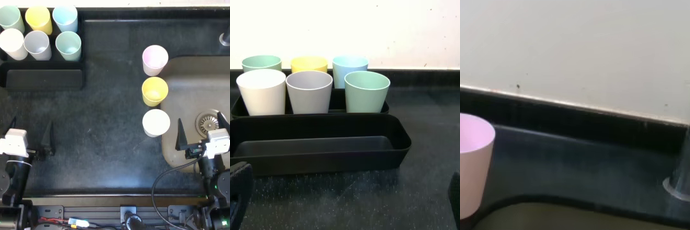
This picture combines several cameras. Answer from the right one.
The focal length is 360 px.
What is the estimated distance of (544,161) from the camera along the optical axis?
0.46m

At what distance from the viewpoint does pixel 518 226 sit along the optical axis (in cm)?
36.9

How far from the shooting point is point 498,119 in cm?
51.5

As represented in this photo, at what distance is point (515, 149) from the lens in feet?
1.55

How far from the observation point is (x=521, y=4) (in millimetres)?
468

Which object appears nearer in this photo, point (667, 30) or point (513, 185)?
point (513, 185)

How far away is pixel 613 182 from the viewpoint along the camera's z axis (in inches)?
17.35

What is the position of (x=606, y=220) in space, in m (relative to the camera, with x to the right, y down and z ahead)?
(0.033, 0.115, 0.393)

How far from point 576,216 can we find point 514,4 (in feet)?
0.91

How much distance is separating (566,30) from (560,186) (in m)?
0.20

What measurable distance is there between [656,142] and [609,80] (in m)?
0.11

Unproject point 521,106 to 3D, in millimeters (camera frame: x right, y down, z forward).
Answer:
(-77, -11, 508)

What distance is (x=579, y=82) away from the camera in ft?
1.67

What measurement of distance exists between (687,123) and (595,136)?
4.96 inches

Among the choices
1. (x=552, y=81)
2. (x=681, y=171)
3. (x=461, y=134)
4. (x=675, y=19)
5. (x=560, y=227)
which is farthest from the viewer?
(x=552, y=81)

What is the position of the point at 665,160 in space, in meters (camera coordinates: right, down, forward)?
(0.121, 0.063, 0.513)

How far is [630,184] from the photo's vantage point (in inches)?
17.48

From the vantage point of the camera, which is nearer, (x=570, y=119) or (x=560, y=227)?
(x=560, y=227)

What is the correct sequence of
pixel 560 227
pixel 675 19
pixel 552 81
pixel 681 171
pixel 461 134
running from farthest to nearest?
1. pixel 552 81
2. pixel 675 19
3. pixel 681 171
4. pixel 560 227
5. pixel 461 134

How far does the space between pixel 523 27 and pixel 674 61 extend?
0.20 m

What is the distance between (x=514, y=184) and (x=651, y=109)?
8.93 inches

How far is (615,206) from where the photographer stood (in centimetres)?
39.7

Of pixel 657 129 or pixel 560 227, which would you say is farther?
pixel 657 129
